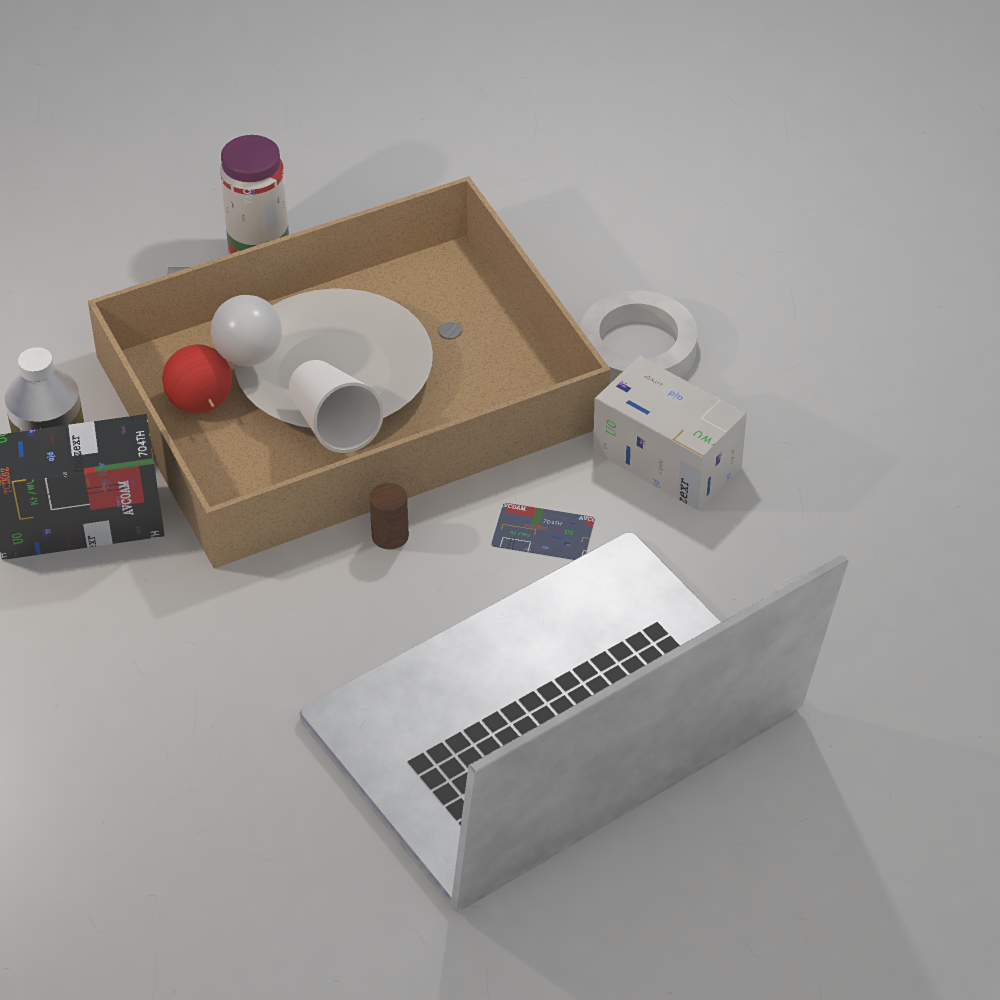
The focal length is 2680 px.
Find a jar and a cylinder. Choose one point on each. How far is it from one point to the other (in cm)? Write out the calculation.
Jar: pixel (253, 192), depth ≈ 257.6 cm
Cylinder: pixel (389, 516), depth ≈ 239.0 cm
Offset across the image ≈ 33.9 cm
Depth offset = 257.6 - 239.0 = 18.6 cm
Straight-line distance = √(offset across the image² + depth offset²) = √(33.9² + 18.6²) = 38.7 cm
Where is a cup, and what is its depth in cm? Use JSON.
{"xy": [336, 406], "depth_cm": 250.6}
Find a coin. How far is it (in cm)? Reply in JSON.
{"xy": [450, 330], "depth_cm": 260.6}
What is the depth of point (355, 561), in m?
2.415
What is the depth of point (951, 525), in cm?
244.1
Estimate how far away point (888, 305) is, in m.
2.634
